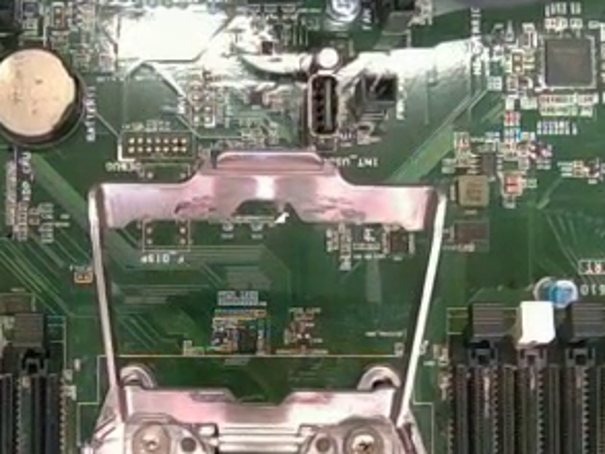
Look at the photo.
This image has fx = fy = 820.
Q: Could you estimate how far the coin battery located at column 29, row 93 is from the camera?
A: 181 millimetres
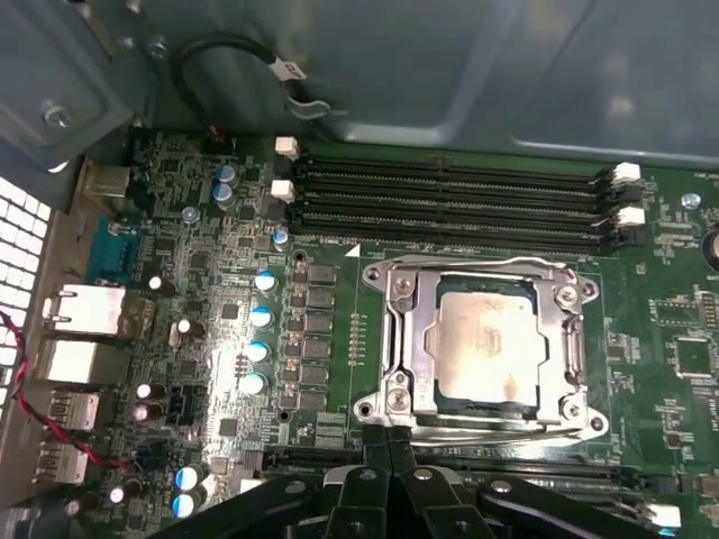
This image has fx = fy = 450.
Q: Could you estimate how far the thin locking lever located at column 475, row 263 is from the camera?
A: 192 millimetres
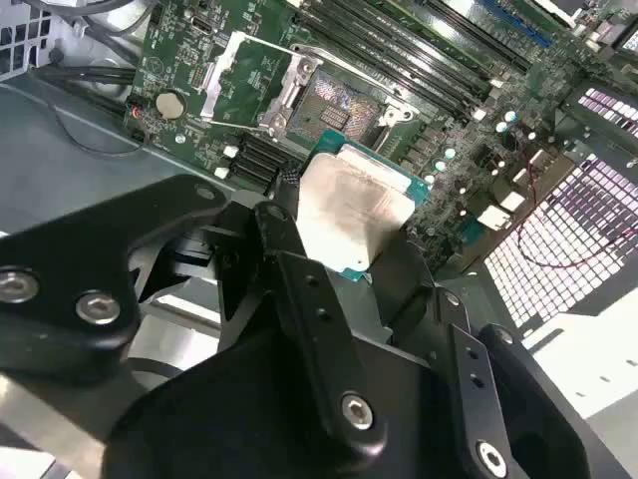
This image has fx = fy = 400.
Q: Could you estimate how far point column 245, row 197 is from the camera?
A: 124 millimetres
